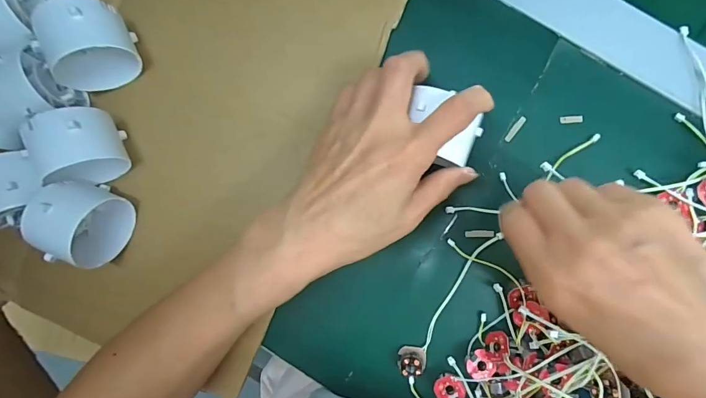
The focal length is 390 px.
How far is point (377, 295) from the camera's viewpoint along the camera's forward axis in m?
0.273

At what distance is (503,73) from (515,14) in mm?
39

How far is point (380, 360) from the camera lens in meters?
0.275

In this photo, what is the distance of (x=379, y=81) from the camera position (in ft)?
0.709

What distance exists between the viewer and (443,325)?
0.270 metres

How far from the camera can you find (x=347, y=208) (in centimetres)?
20.5

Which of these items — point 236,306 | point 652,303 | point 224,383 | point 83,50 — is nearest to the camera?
point 652,303

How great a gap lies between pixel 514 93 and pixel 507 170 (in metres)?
0.053

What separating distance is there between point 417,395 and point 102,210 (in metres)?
0.258

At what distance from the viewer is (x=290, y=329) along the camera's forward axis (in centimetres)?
27.9

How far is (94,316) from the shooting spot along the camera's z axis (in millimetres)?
341

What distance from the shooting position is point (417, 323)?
0.273 metres

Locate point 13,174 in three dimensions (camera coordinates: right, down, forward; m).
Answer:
(-0.205, -0.015, 0.251)

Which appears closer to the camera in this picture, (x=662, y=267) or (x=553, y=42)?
(x=662, y=267)

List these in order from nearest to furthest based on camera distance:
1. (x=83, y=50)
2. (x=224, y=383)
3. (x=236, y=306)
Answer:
1. (x=236, y=306)
2. (x=83, y=50)
3. (x=224, y=383)

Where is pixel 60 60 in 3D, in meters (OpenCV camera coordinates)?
(-0.172, -0.081, 0.245)

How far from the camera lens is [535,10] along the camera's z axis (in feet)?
0.848

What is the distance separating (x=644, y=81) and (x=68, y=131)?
0.361 metres

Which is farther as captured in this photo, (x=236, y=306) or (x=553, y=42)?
(x=553, y=42)

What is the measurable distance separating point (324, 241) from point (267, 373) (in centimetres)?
27.7

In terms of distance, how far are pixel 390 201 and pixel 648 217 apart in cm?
11.6

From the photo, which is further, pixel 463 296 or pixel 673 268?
pixel 463 296

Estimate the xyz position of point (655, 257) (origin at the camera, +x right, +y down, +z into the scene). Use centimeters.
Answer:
(12.3, 2.4, 15.1)
